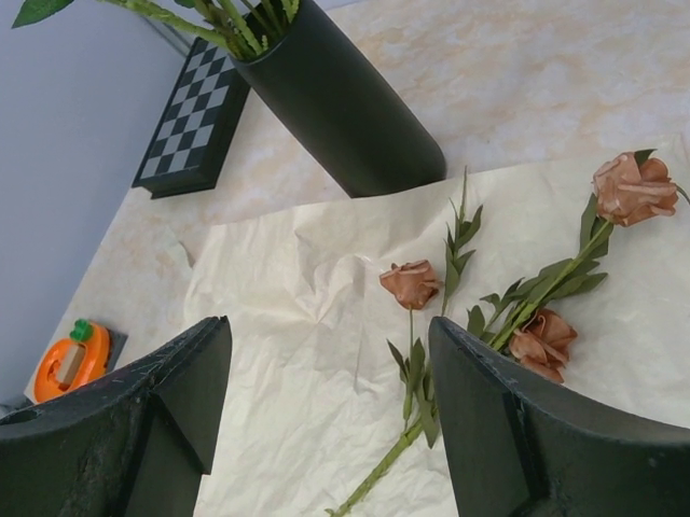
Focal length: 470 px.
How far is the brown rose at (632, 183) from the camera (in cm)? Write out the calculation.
Real span ≈ 4.3 cm
Edges: (625, 153), (642, 220)
Span in the image = sqrt((642 - 625)^2 + (220 - 153)^2) = 69 px
Distance from the camera = focal length * real span / span in the image = 470 * 4.3 / 69 = 29.3 cm
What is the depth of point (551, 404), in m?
0.079
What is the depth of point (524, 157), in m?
0.414
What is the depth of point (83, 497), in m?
0.063
